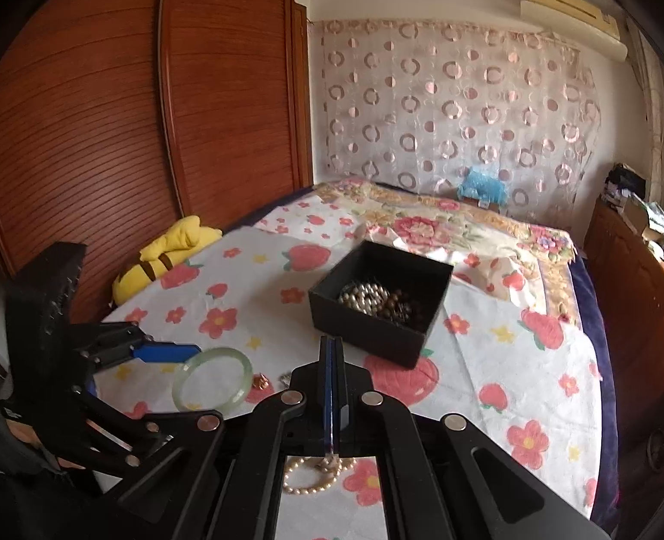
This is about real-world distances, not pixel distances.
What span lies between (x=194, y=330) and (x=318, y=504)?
252 mm

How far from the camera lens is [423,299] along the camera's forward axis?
0.32 metres

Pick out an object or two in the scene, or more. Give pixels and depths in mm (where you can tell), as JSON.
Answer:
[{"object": "yellow plush toy", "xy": [169, 252], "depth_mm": 626}, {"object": "black box", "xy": [414, 347], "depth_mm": 229}, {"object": "wooden wardrobe", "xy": [117, 140]}]

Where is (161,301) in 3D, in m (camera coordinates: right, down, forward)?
(-0.266, 0.047, 0.350)

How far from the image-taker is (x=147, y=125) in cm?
63.6

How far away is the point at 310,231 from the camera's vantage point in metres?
1.02

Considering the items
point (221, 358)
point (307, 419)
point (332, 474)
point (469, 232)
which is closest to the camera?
point (307, 419)

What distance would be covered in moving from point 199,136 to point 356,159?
158.6cm

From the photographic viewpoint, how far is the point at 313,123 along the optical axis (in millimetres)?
2149

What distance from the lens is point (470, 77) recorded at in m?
1.32

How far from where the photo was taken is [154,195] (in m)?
0.77

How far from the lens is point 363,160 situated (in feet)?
6.99

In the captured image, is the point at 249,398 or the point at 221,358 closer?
the point at 249,398

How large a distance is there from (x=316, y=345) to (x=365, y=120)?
6.938 ft

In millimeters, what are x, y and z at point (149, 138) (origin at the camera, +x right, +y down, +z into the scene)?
(-620, -455, 664)

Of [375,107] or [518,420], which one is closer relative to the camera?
[518,420]

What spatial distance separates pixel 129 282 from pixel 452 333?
2.292ft

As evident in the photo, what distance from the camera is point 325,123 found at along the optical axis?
2098mm
